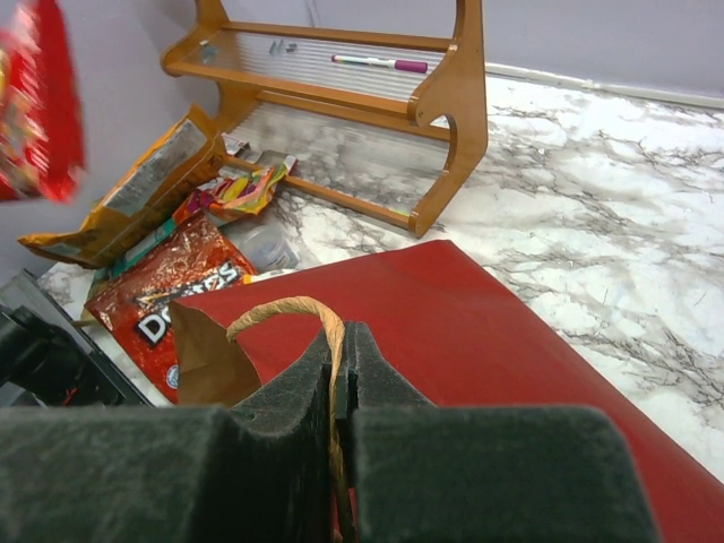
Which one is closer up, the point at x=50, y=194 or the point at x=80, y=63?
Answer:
The point at x=50, y=194
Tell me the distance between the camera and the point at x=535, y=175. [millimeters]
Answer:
580 millimetres
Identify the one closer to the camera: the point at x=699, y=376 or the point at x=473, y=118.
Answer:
The point at x=699, y=376
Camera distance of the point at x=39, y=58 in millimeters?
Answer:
232 millimetres
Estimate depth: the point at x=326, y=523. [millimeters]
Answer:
76 millimetres
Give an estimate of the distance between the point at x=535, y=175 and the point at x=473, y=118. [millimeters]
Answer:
113 millimetres
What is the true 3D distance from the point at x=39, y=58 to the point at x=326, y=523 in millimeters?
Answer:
276 millimetres
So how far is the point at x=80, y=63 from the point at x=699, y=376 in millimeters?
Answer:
895 millimetres
